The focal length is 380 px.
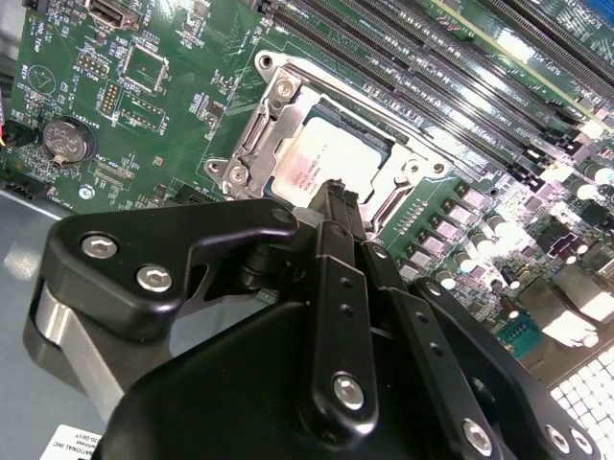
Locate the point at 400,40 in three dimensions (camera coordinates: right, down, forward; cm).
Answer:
(3.9, -7.6, 15.5)

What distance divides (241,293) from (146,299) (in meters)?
0.045

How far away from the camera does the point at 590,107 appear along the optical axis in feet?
0.547

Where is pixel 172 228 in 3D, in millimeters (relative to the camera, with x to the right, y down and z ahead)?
(-31, 0, 88)

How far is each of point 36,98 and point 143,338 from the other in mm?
161

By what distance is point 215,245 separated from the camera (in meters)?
0.093

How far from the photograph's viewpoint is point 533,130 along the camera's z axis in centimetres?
17.0

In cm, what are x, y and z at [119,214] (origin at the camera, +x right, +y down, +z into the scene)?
(-4.1, -0.3, 8.3)

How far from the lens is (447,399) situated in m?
0.071

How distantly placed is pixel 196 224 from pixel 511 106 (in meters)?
0.148

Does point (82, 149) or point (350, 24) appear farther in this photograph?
point (82, 149)

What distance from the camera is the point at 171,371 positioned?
6.2 cm

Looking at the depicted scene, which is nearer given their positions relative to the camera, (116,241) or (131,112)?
(116,241)

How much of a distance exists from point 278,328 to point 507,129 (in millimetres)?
147

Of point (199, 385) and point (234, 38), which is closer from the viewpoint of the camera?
point (199, 385)

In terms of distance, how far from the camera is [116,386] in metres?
0.063

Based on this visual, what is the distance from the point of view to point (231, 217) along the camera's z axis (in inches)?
4.07

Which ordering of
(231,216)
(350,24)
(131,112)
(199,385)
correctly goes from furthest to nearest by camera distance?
(131,112) → (350,24) → (231,216) → (199,385)

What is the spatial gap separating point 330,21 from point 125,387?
0.147 metres

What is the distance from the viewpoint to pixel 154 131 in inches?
7.09

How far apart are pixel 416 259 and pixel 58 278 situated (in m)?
0.169

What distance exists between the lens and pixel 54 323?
0.073 metres

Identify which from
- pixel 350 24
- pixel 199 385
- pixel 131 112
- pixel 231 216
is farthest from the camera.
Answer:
pixel 131 112
